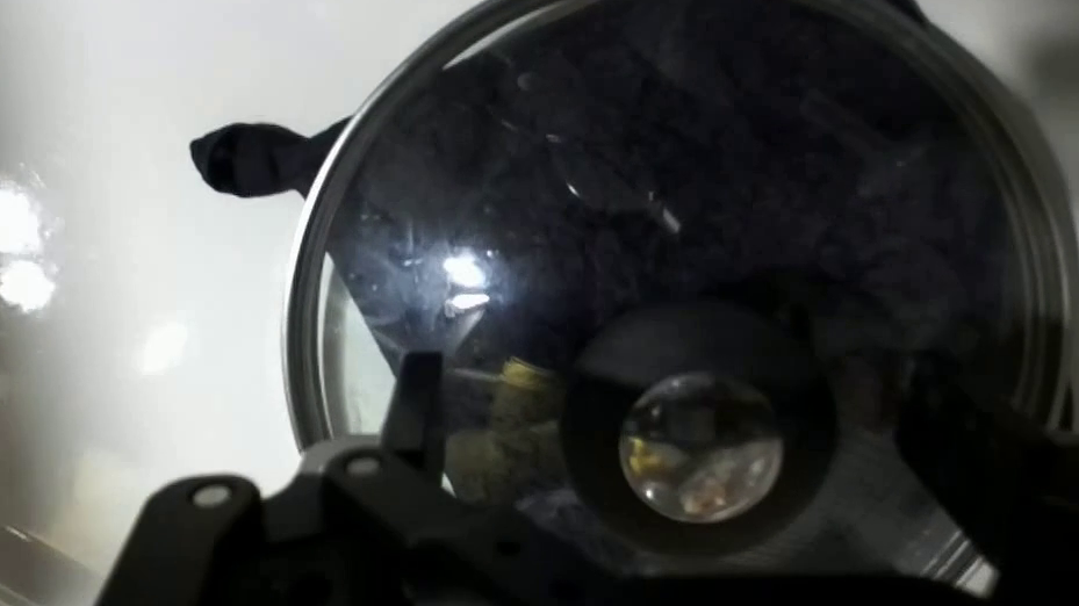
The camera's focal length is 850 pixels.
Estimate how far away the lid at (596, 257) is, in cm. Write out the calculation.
Actual span: about 19.1 cm
Endpoints: (298, 252), (1065, 266)
Span in pixels = sqrt((1065 - 298)^2 + (266 - 252)^2) = 767 px
Distance = focal length * actual span / span in pixels = 850 * 19.1 / 767 = 21.2 cm
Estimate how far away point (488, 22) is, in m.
0.20
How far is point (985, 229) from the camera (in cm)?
20.7
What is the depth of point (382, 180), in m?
0.21
